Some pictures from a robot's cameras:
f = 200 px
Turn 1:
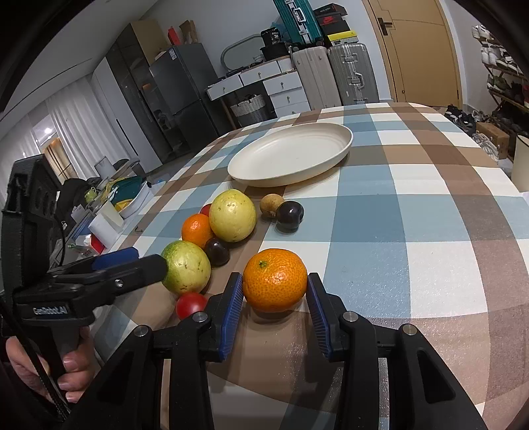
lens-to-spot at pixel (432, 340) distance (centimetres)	8.3
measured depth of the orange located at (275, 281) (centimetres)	11.0
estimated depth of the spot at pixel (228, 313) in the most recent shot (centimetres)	8.6
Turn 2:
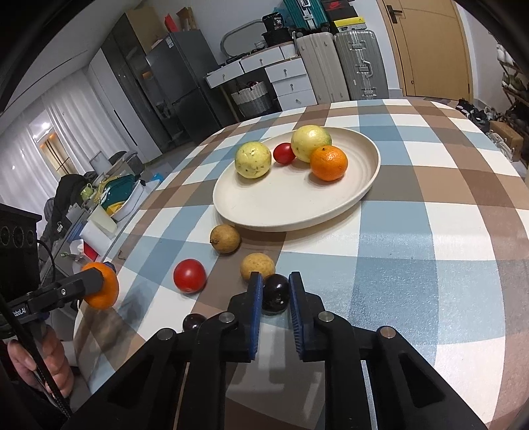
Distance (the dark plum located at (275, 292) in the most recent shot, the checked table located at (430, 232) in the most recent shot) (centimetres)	13.6
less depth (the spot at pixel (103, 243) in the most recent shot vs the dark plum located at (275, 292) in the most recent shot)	dark plum located at (275, 292) in the most recent shot
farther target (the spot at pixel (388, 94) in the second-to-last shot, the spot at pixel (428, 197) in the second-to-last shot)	spot at pixel (388, 94) in the second-to-last shot
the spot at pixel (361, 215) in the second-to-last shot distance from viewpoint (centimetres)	17.9
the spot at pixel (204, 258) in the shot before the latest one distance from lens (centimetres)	16.8
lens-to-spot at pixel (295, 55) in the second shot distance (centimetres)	124.6
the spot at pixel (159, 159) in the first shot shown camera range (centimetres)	276.7
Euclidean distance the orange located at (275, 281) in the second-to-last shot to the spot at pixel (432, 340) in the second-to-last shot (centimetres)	10.9
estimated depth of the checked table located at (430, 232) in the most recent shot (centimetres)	13.4
